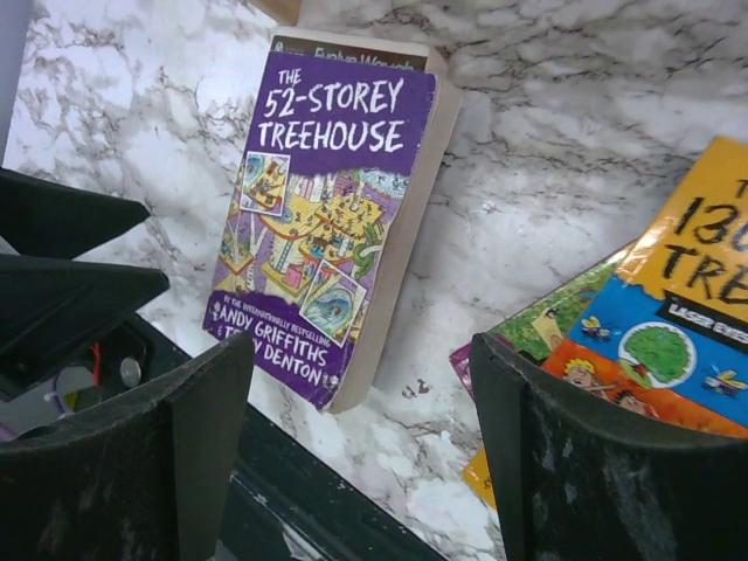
**Compute the distance along the gripper's forward axis from the finger tips to the purple book seen at (339,127).**
0.159 meters.

**What is the forward (approach-axis) distance from the jaw tips to the orange book seen at (658,345)?**
0.024 meters.

**need to line the fingers up with the orange book seen at (658,345), which way, left or right?**
Right.

**You're trying to reach the purple book seen at (339,127). Move left or right?**
Left.

